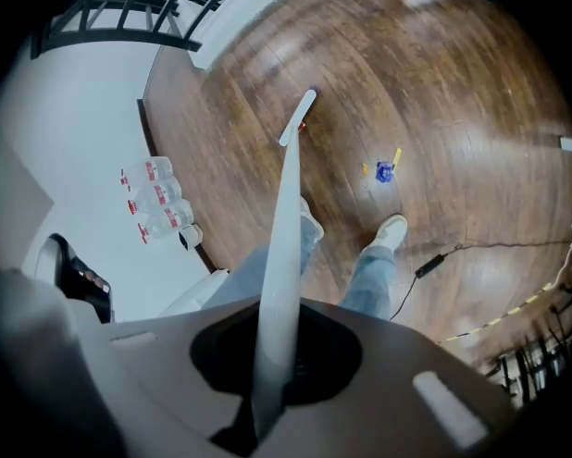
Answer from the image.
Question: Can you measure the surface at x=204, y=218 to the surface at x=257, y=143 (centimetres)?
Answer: 90.4 centimetres

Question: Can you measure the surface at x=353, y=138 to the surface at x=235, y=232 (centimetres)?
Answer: 93.3 centimetres

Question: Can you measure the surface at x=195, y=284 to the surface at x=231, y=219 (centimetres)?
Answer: 98.3 centimetres

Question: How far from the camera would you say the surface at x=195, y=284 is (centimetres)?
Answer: 132.8 centimetres

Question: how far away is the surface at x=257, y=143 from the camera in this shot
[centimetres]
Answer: 61.0 centimetres

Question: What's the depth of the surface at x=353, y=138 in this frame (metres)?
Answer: 0.426 metres

